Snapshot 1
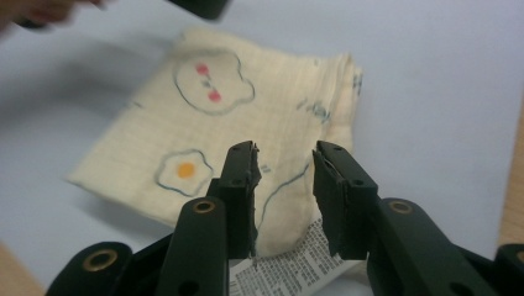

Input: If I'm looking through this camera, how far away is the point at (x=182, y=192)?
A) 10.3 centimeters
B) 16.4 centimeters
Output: B
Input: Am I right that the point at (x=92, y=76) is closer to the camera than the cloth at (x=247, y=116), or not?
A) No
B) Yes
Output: A
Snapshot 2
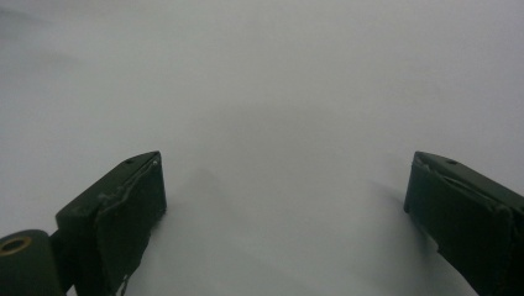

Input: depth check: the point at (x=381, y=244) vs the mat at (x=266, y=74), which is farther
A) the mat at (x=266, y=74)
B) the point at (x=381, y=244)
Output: A
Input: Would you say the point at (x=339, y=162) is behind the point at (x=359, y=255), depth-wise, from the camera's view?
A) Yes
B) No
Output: A
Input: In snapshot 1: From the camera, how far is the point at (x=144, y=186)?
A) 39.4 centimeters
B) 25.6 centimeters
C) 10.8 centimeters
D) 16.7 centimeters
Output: D
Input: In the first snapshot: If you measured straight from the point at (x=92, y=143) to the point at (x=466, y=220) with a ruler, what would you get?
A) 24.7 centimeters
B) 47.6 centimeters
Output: A
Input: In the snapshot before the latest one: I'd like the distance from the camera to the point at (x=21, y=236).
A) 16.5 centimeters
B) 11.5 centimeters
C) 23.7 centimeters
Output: A
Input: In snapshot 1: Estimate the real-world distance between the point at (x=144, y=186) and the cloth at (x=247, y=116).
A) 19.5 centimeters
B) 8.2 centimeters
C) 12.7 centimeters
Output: B
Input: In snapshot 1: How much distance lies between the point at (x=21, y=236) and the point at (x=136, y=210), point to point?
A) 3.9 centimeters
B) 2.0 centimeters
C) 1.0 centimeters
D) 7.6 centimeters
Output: D
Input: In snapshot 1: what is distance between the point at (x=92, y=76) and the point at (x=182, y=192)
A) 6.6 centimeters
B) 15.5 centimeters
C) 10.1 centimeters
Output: B
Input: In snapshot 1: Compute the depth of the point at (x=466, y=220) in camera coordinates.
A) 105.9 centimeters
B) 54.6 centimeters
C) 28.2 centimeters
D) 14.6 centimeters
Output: D
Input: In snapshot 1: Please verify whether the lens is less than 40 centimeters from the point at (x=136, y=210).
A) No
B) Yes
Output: B
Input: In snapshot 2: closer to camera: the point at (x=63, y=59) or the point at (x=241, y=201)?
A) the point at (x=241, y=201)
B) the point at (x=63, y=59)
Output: A
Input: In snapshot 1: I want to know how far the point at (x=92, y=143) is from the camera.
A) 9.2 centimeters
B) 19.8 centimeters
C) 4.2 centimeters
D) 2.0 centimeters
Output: B
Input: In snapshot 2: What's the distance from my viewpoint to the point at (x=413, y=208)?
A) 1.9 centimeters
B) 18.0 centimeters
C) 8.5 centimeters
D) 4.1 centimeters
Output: C
